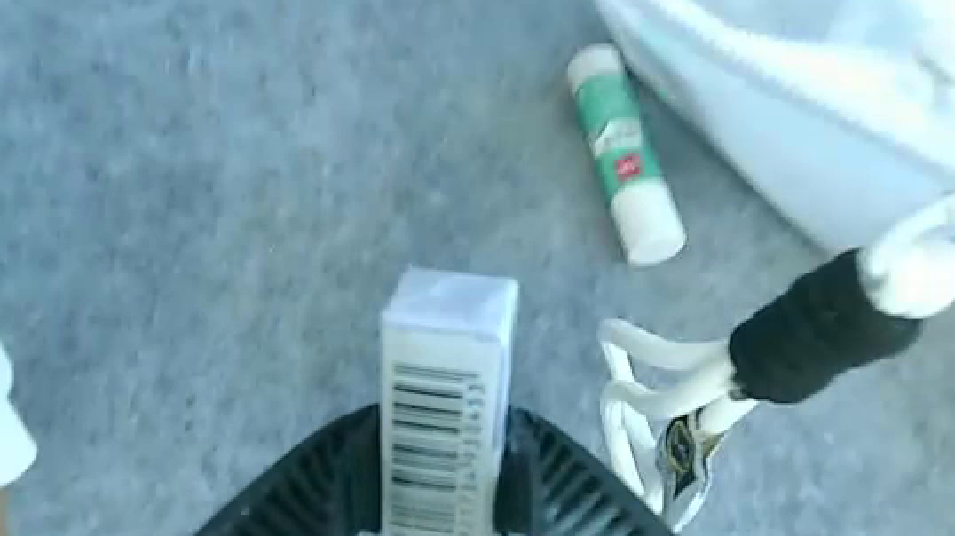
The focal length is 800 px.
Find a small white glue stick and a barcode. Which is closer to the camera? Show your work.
Small white glue stick: at (652, 233), depth ≈ 27.7 cm
Barcode: at (426, 396), depth ≈ 11.1 cm
Depths: 11.1 < 27.7
Closer: barcode
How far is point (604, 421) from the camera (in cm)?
24.7
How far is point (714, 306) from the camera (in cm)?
29.3
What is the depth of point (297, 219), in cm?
25.2
